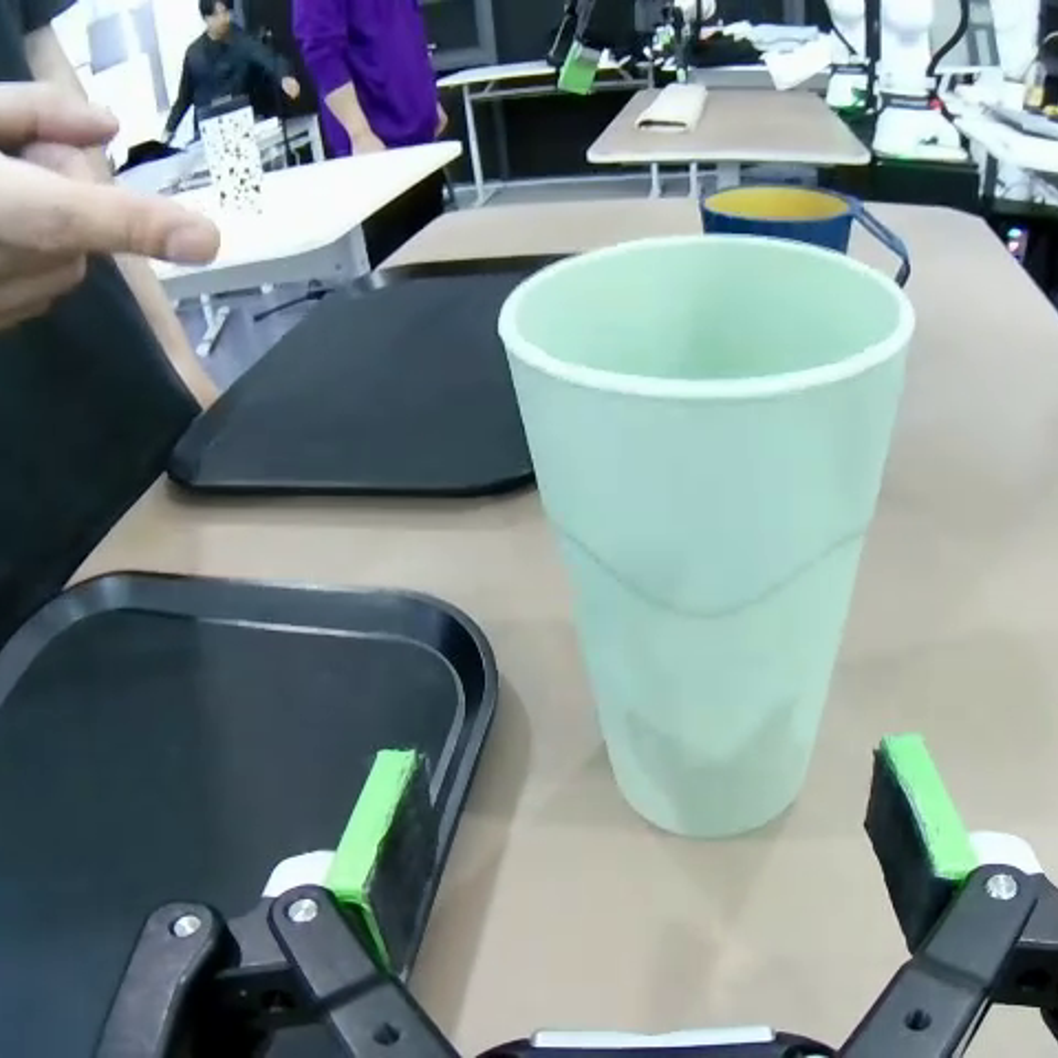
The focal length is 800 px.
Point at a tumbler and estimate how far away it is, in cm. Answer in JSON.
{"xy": [708, 532], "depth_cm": 15.1}
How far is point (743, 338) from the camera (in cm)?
20.9
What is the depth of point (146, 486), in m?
0.429
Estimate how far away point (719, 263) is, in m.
0.198
